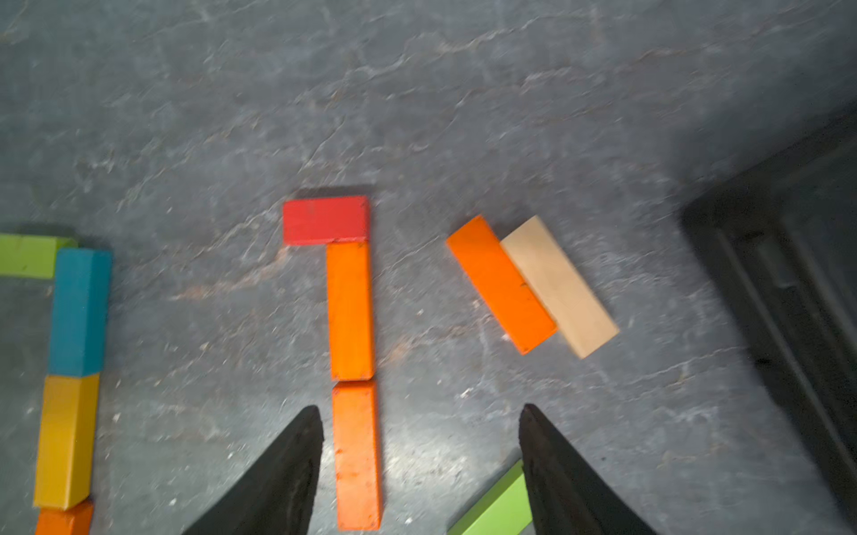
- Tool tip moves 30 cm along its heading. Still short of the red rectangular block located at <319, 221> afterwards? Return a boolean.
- False
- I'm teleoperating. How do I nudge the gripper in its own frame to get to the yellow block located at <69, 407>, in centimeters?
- Left: 26.9 cm; down: 10.9 cm; forward: 9.2 cm
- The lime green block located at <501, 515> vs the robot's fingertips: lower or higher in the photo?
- Lower
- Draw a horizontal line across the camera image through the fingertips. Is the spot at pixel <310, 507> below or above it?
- Below
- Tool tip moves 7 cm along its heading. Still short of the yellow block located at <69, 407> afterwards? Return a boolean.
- True
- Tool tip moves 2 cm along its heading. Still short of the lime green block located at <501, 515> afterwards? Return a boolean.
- True
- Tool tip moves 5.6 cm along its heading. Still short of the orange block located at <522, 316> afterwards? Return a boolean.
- True
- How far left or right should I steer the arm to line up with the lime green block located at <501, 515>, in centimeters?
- Right: 5.3 cm
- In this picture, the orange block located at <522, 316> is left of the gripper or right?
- Right
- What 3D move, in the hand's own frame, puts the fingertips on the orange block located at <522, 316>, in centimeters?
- Right: 6.8 cm; down: 3.6 cm; forward: 10.4 cm
